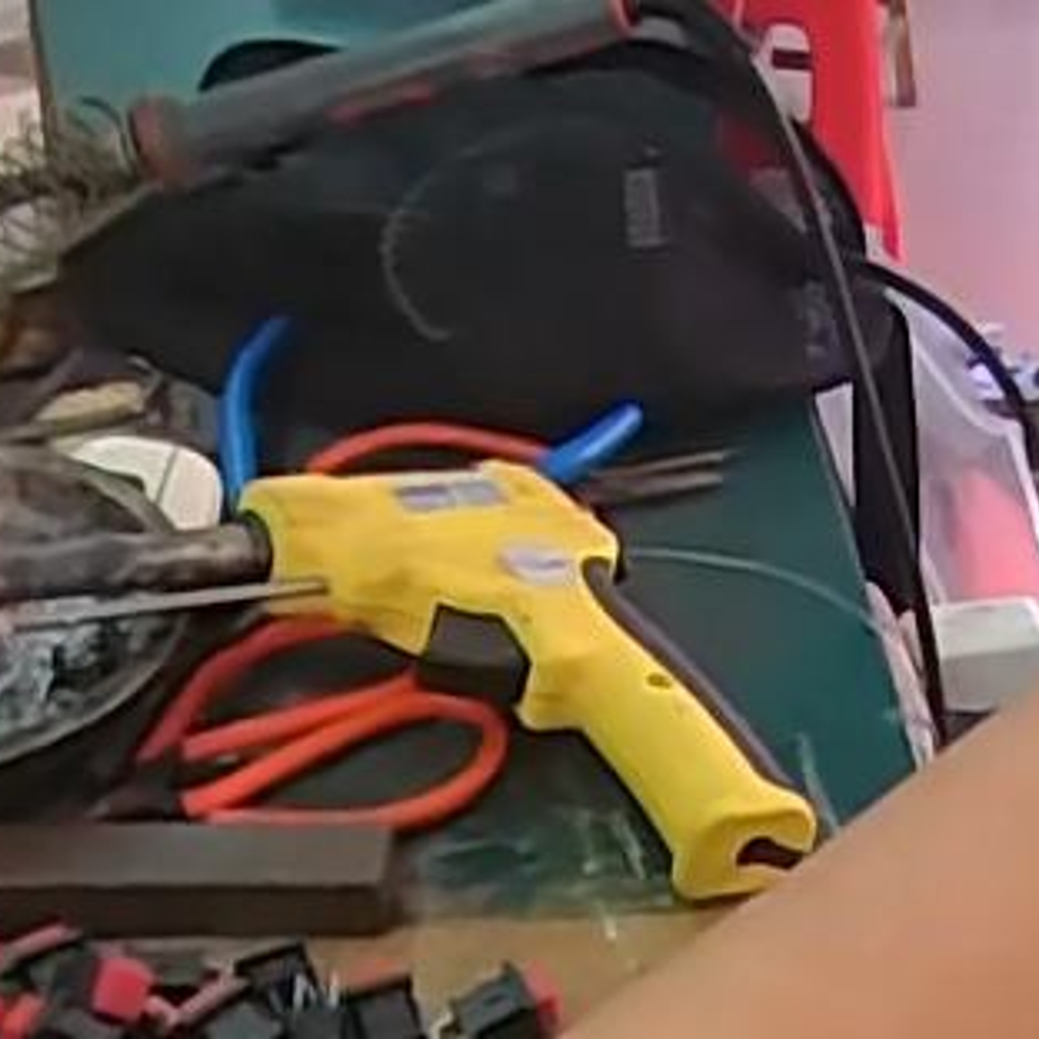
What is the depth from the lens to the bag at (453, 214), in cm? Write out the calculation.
Edges: (68, 292), (765, 115)
Actual size across the line of sight: about 22.3 cm
Size in the image = sqrt((765 - 68)^2 + (292 - 115)^2) = 719 px
Focal length: about 1900 px
Distance from the camera = focal length * actual size / size in the image = 1900 * 22.3 / 719 = 58.9 cm
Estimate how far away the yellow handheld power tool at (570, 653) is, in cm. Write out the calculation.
Edges: (256, 480), (784, 874)
Actual size across the line of sight: about 15.3 cm
Size in the image = sqrt((784 - 256)^2 + (874 - 480)^2) = 659 px
Distance from the camera = focal length * actual size / size in the image = 1900 * 15.3 / 659 = 44.1 cm
